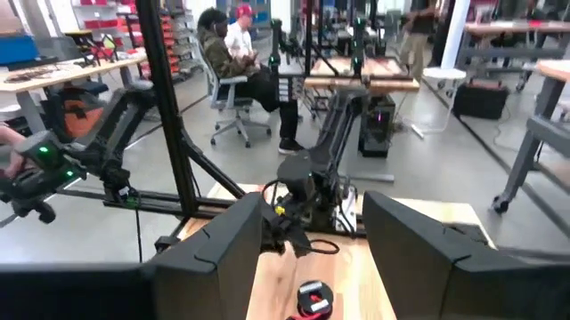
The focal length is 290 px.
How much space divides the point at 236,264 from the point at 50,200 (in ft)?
9.429

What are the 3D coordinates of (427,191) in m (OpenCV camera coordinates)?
(1.121, 0.267, 2.245)

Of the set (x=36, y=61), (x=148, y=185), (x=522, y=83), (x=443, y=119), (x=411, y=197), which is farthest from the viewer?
(x=522, y=83)

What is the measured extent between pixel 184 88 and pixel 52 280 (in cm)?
567.0

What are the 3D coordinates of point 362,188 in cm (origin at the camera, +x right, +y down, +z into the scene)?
(62.3, 25.1, 230.0)

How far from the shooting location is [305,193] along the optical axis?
0.542m

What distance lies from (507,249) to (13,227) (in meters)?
3.209

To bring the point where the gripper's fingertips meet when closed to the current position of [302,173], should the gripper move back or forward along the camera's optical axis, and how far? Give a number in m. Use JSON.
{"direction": "forward", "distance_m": 0.415}

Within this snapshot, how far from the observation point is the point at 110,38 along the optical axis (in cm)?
335.7

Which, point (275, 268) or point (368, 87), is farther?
point (368, 87)

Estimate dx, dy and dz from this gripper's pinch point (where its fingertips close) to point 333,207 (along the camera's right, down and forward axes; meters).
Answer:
(0.111, 0.105, 0.599)

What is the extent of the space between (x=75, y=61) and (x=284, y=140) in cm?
245.0

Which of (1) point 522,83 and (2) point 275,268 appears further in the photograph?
(1) point 522,83

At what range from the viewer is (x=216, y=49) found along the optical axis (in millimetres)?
2403

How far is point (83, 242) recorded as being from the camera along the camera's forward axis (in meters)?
1.837

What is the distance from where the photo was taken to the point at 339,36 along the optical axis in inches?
121.92

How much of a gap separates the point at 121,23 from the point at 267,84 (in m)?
3.374

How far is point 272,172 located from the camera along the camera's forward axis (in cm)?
255.3

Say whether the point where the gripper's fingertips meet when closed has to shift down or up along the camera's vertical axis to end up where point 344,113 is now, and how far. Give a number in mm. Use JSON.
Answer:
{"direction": "up", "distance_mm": 121}

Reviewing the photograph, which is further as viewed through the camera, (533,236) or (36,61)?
(36,61)

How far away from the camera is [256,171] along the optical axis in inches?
101.47

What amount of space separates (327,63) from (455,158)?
1.528m

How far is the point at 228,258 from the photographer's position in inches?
2.59

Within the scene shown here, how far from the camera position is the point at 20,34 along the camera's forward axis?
2.750 metres

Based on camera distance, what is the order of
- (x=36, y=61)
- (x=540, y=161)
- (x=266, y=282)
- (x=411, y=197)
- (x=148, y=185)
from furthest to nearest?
1. (x=36, y=61)
2. (x=148, y=185)
3. (x=411, y=197)
4. (x=540, y=161)
5. (x=266, y=282)

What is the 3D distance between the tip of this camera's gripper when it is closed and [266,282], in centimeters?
55.6

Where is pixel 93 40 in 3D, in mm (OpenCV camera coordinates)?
(-2246, -1379, 3355)
